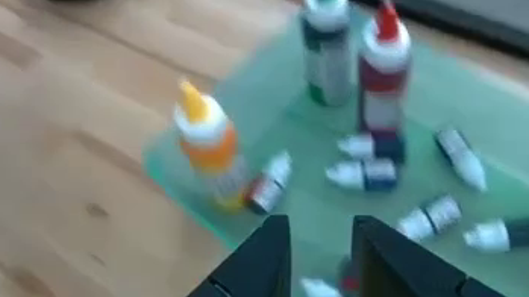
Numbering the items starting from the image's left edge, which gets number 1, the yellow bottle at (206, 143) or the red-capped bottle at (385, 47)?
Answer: the yellow bottle
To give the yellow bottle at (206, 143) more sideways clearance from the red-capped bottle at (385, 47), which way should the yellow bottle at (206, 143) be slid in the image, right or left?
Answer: left
